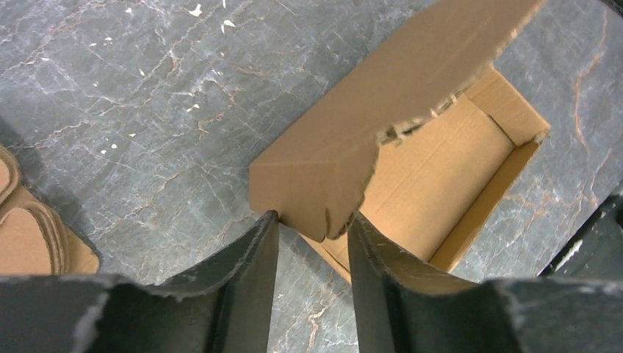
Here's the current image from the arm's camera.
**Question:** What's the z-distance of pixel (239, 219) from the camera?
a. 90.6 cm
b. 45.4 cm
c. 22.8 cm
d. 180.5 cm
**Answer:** c.

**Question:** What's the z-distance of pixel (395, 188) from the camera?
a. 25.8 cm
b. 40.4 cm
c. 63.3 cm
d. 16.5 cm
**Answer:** a.

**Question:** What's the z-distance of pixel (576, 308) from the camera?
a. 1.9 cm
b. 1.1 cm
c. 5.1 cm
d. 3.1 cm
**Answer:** d.

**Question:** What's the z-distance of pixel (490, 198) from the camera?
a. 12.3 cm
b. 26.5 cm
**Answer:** b.

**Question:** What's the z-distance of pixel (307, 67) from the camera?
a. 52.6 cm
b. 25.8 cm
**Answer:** b.

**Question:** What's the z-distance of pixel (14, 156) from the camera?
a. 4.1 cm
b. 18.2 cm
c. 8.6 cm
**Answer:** b.

